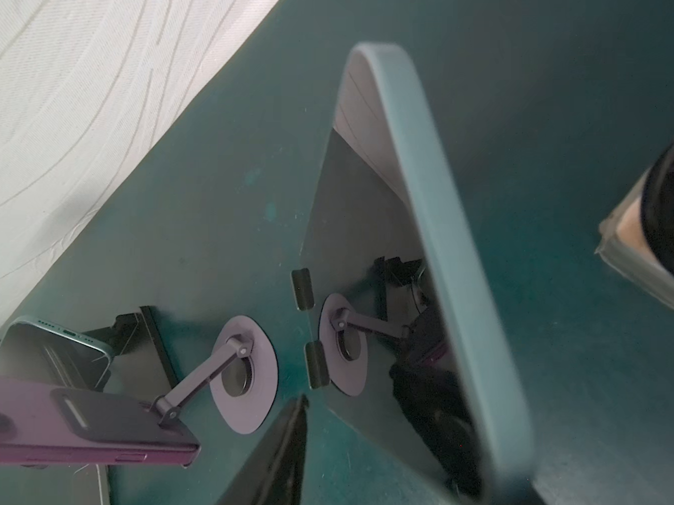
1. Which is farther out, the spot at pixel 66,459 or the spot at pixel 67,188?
The spot at pixel 67,188
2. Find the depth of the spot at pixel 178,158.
40 cm
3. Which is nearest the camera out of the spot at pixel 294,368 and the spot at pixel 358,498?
The spot at pixel 358,498
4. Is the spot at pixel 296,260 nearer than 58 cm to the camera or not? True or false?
True
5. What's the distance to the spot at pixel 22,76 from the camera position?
33 cm
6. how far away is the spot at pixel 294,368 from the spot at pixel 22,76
35 cm
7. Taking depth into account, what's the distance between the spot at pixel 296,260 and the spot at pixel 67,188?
38 cm
